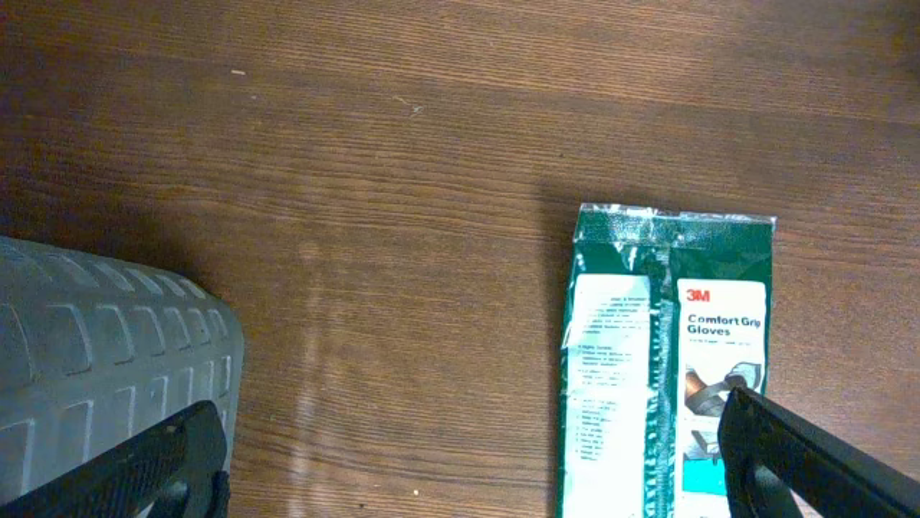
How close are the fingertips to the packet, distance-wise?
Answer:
Right now, the packet is 24.1 cm from the gripper tips.
